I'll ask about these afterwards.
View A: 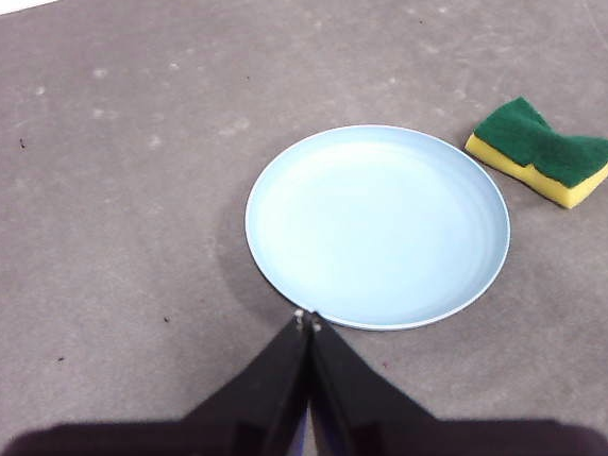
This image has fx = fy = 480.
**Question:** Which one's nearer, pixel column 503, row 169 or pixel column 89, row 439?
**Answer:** Pixel column 89, row 439.

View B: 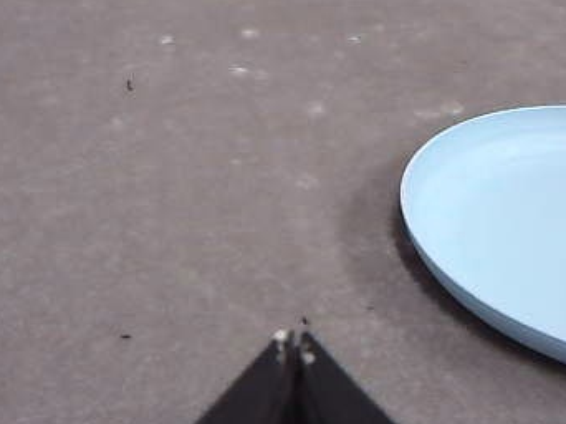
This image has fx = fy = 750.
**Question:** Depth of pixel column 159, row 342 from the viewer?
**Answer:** 30.3 centimeters.

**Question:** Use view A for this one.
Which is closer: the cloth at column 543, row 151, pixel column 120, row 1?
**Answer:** The cloth at column 543, row 151.

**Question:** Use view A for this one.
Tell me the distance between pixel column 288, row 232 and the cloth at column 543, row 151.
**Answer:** 22.4 centimeters.

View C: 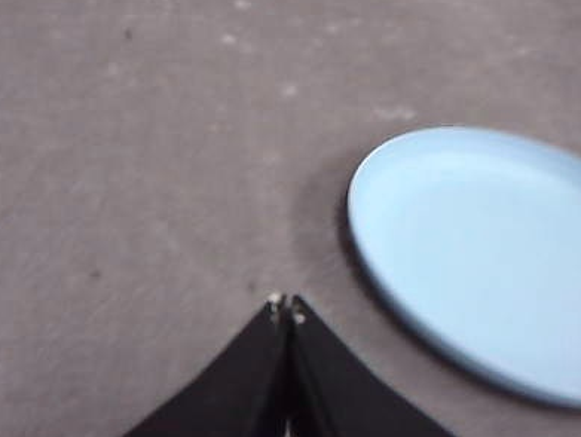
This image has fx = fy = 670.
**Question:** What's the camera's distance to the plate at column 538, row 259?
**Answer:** 38.5 centimeters.

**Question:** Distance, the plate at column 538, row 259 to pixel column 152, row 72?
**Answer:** 28.1 centimeters.

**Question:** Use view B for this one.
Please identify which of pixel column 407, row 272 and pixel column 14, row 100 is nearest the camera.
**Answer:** Pixel column 407, row 272.

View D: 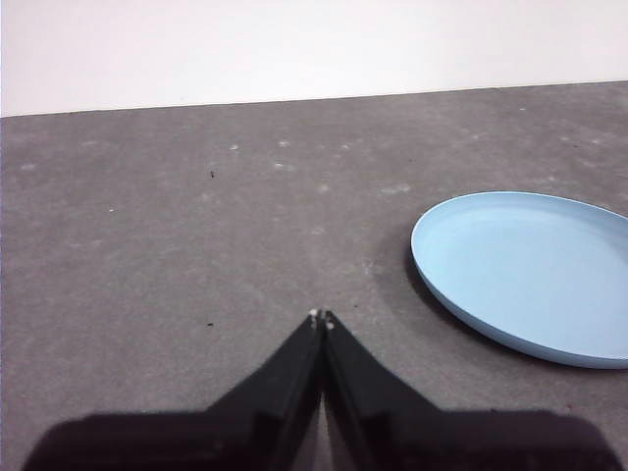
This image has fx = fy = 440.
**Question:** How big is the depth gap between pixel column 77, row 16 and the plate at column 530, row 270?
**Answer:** 28.9 centimeters.

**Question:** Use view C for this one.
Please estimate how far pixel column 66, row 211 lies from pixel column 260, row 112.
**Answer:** 16.1 centimeters.

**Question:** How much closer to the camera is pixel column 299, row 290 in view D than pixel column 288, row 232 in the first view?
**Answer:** 5.9 centimeters.

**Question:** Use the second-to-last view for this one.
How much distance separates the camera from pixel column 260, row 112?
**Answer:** 45.6 centimeters.

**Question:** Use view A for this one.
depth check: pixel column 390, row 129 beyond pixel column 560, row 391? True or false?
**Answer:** True.

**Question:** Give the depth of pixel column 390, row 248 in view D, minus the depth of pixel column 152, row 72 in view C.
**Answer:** -8.6 centimeters.

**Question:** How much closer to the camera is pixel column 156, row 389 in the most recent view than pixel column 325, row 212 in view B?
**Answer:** 12.2 centimeters.

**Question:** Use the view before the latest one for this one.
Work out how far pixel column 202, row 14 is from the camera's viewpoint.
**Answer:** 55.4 centimeters.

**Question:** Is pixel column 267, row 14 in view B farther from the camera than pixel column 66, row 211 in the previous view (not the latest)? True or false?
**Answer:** True.

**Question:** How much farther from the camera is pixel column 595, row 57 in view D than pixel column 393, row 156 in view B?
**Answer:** 41.0 centimeters.

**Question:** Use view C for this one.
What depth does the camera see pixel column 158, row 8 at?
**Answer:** 54.5 centimeters.

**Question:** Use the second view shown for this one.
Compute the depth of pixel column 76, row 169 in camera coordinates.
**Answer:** 41.7 centimeters.

